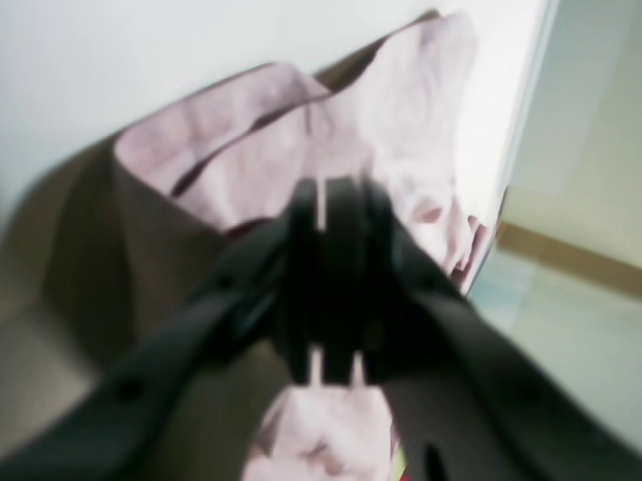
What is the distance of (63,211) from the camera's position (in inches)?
5.30

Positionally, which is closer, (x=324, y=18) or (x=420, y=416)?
(x=420, y=416)

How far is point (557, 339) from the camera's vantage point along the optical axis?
96.5 centimetres

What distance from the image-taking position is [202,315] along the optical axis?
0.078 m

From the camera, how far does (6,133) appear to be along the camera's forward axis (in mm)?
116

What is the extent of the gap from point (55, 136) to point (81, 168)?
0.038 ft

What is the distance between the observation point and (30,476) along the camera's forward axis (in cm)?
5.1

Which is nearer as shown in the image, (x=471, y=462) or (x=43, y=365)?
(x=471, y=462)

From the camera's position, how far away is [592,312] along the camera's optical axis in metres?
0.978

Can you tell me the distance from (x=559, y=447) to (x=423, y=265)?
0.042 metres

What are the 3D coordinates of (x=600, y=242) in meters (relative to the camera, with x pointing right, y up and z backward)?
(0.499, -0.003, -0.866)

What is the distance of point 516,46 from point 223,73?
45.7 cm

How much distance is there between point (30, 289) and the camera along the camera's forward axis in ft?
0.440

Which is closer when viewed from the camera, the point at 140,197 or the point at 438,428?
the point at 438,428

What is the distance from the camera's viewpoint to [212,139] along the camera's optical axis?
0.159m

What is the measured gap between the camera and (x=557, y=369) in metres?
0.937

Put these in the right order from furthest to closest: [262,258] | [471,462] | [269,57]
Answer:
1. [269,57]
2. [262,258]
3. [471,462]

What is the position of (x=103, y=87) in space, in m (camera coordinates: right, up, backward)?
(-0.058, 0.041, -0.132)

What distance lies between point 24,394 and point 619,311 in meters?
1.073

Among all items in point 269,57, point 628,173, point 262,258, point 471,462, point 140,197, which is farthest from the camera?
point 628,173

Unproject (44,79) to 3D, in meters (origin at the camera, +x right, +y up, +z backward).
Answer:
(-0.066, 0.039, -0.118)

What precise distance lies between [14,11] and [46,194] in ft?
0.144

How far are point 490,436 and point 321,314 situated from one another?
44mm
